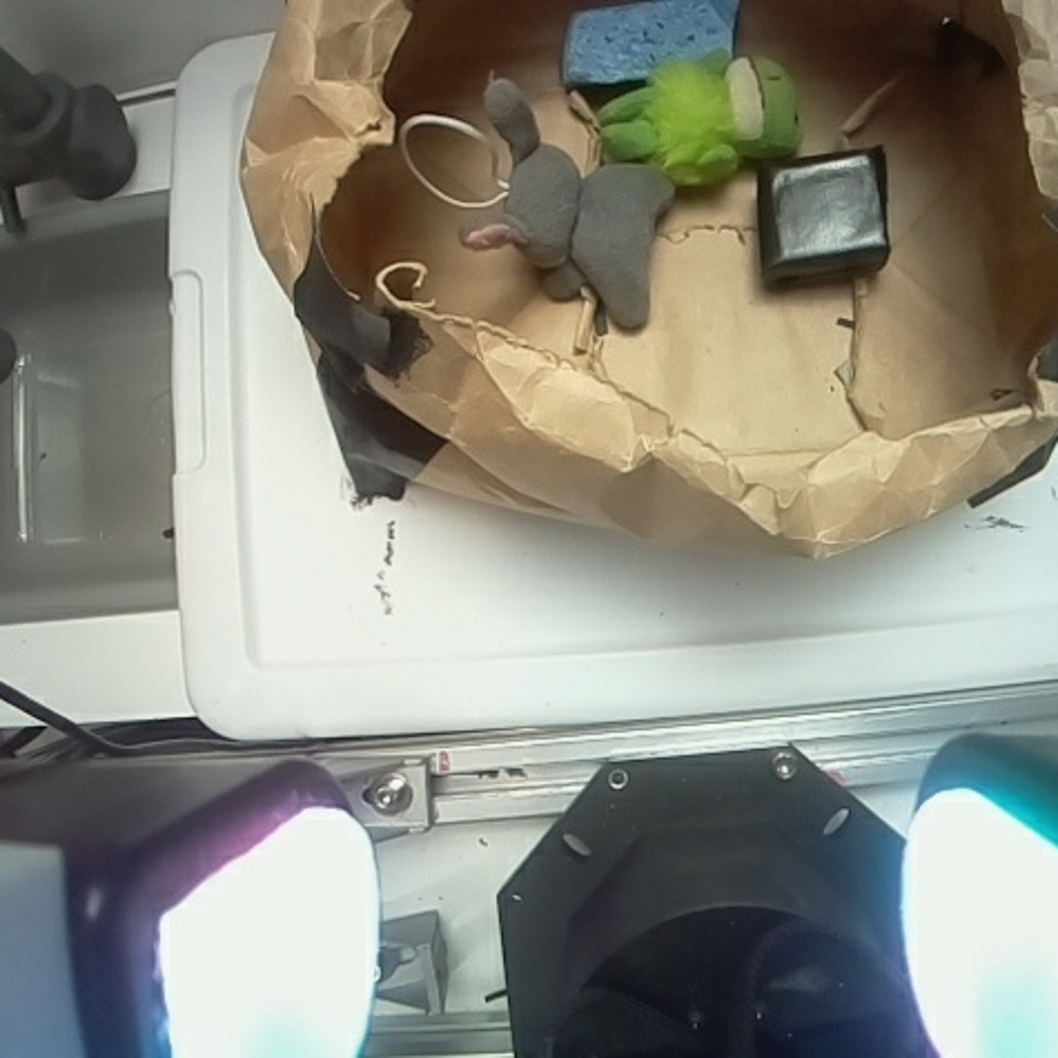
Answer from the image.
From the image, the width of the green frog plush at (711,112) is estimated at 45 millimeters.
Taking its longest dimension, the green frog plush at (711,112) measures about 74 millimeters.
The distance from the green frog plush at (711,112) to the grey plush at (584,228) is 64 millimeters.
